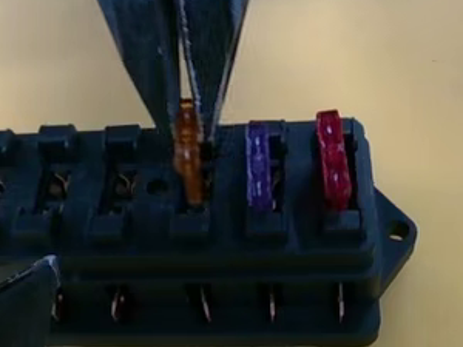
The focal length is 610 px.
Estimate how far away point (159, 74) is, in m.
0.116
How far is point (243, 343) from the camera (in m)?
0.134
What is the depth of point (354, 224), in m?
0.115
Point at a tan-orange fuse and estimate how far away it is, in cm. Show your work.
Location: (190, 161)
Opposite edges: (184, 99), (190, 203)
Apparent size = √((190 - 184)² + (203 - 99)²) = 104 px
Real size ≈ 2.1 cm
Depth = focal length · real size / apparent size = 610 · 2.1 / 104 = 12.3 cm
